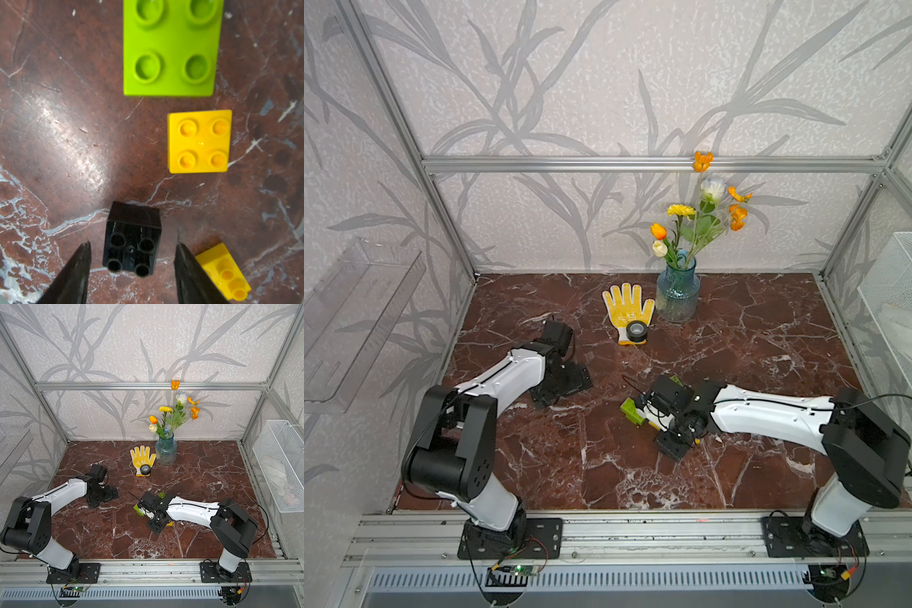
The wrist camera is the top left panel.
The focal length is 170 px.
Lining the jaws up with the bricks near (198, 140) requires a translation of 0.04 m right and 0.05 m up.
